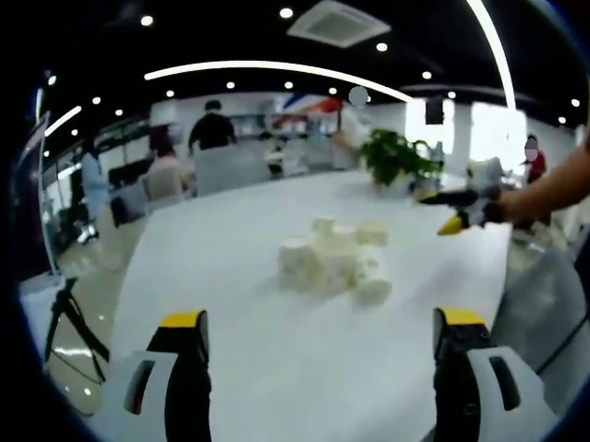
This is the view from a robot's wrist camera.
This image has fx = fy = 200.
camera depth of the spot at x=290, y=239:
14 in
camera-nearest of the spot at x=360, y=269 and the spot at x=235, y=122:
the spot at x=360, y=269
the spot at x=344, y=216 z distance from camera:
25 in
nearer of the spot at x=444, y=298 and the spot at x=343, y=388:
the spot at x=343, y=388
the spot at x=215, y=279 depth from viewpoint:
15 in
